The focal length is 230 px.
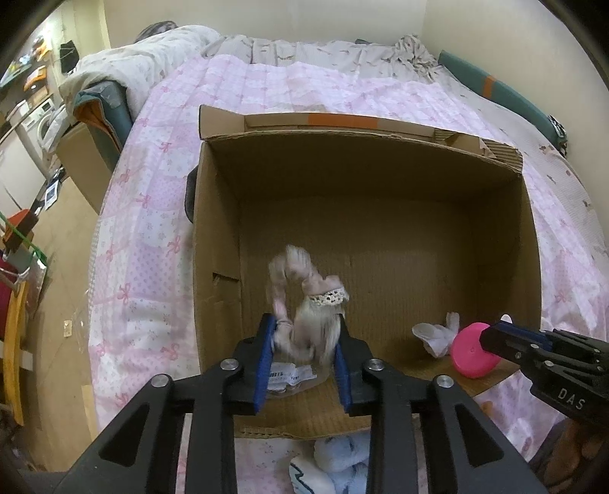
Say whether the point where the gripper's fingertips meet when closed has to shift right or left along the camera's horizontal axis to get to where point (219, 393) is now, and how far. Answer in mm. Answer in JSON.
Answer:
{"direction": "left", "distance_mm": 26}

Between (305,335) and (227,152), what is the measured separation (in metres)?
0.122

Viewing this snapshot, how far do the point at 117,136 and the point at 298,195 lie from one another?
392 mm

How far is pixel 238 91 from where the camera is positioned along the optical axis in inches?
19.15

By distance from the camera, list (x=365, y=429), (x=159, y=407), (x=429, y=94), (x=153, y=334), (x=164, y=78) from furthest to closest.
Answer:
(x=429, y=94), (x=164, y=78), (x=153, y=334), (x=365, y=429), (x=159, y=407)

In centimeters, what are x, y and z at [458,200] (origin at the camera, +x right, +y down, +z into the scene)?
(18.5, -6.9, 22.7)

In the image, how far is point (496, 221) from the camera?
19.1 cm

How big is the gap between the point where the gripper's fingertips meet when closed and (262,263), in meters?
0.101

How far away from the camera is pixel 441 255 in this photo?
0.758ft

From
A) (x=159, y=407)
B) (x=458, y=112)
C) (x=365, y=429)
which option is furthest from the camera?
(x=458, y=112)

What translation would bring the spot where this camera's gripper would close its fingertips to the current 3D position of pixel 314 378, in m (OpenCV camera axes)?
(0.010, 0.059, 0.035)

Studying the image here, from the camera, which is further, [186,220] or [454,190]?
[186,220]

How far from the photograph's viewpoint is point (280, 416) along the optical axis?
0.422ft

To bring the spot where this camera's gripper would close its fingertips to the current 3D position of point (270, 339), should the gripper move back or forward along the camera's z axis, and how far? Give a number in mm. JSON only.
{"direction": "back", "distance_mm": 31}

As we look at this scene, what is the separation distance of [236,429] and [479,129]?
2.818 ft

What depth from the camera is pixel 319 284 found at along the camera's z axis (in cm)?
10.9

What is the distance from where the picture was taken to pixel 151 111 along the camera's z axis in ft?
1.064

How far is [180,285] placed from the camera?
236mm

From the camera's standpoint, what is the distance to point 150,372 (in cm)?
17.1

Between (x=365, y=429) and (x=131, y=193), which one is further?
(x=131, y=193)

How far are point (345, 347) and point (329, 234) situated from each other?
0.486 ft

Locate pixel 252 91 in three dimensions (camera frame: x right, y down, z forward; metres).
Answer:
(-0.134, -0.457, 0.510)

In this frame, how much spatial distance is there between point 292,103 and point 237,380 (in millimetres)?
557

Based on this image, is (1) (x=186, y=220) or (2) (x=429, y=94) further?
(2) (x=429, y=94)

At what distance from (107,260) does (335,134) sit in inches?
12.75

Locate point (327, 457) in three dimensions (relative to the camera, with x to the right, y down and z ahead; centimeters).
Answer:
(1.8, 14.2, 12.2)

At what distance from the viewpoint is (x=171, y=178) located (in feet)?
1.001
